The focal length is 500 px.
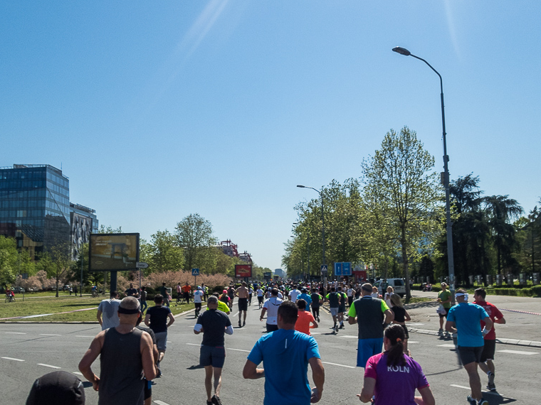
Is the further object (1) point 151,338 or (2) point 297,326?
(2) point 297,326

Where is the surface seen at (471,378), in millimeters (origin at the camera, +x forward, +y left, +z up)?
(7105, -2896, -2538)

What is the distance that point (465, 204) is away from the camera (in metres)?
68.8

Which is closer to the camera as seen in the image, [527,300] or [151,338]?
[151,338]

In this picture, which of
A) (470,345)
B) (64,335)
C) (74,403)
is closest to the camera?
(74,403)

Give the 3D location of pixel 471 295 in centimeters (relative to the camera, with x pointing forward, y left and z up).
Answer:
(4386, -1780, -823)

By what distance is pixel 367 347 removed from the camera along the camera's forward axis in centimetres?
797

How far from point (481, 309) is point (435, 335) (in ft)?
41.0

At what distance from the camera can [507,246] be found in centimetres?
6860

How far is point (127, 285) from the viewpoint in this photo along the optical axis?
5119 centimetres

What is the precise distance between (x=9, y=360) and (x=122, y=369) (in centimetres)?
1093

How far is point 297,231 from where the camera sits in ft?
240

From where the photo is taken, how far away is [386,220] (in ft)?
130

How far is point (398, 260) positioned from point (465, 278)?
46.3ft

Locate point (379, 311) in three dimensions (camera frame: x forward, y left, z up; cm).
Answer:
(803, -175, -176)

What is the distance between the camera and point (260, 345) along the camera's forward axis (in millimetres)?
4419

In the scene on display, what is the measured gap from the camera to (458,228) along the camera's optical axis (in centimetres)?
6687

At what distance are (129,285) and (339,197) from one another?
27.8 m

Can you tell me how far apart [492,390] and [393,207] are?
103 ft

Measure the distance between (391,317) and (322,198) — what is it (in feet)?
148

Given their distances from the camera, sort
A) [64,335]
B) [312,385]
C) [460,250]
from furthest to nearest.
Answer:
[460,250] → [64,335] → [312,385]

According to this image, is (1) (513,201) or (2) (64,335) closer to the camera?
(2) (64,335)

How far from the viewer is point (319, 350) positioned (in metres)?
14.2
